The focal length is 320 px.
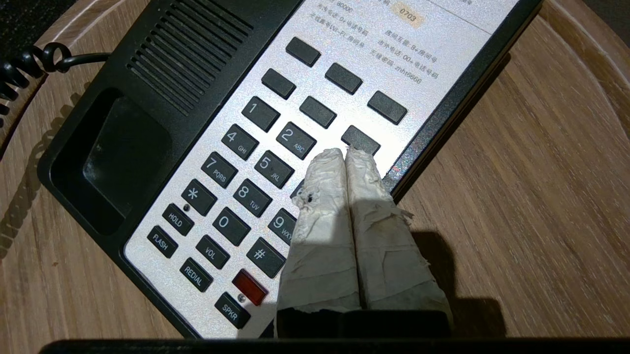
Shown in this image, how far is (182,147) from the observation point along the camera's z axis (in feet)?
0.481

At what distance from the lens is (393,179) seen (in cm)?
12.4

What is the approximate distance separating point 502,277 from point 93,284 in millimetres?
220

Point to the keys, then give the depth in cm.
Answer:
(268, 169), 13.6 cm

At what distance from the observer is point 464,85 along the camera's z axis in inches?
4.84

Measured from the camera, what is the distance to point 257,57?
144 millimetres

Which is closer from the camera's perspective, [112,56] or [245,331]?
[245,331]

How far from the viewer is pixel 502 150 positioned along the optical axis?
164 mm

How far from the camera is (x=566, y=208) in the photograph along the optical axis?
0.506 ft

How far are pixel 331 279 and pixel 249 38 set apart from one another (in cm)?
11.9

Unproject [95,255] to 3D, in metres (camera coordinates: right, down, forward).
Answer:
(-0.127, 0.046, 0.182)

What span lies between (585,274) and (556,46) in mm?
120

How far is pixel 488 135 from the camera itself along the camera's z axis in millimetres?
167

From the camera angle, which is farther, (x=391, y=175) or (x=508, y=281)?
(x=508, y=281)

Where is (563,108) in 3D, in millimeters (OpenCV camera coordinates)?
(130, -36, 163)

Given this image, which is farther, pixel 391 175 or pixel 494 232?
pixel 494 232

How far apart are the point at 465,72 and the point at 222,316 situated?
0.465 feet

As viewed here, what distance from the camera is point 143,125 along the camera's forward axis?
16.0cm
